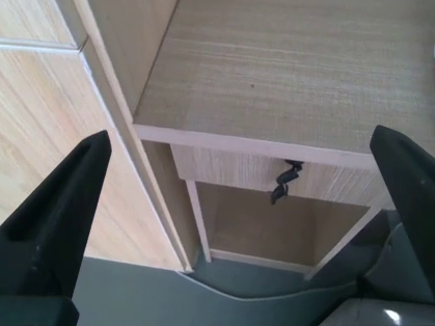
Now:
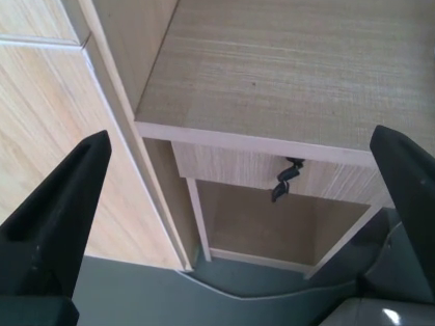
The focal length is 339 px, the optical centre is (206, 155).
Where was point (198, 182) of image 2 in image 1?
[198, 184]
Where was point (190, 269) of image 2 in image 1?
[190, 270]
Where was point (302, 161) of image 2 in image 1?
[301, 163]
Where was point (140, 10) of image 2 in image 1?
[138, 13]
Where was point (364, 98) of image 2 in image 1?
[364, 99]
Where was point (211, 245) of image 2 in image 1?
[211, 246]
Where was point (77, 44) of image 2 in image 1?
[74, 47]
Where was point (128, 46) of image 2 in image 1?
[126, 48]
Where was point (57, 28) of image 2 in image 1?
[54, 32]
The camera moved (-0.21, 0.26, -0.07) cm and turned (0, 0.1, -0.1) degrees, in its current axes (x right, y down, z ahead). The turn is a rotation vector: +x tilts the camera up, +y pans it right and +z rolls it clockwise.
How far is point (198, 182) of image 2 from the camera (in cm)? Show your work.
In image 1: (198, 184)
Lens distortion: small
Corrected for the turn = (198, 184) rotated by (0, -0.1, 0.1) degrees = (197, 184)
Parallax in y = 184 − 182 = 2 px, too small to triangulate
Depth ≈ 48.2 cm
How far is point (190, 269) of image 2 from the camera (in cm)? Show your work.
In image 1: (190, 270)
Lens distortion: small
Corrected for the turn = (190, 270) rotated by (0, -0.1, 0.1) degrees = (189, 270)
Parallax in x = 189 − 190 = -1 px, too small to triangulate
Depth ≈ 81.6 cm
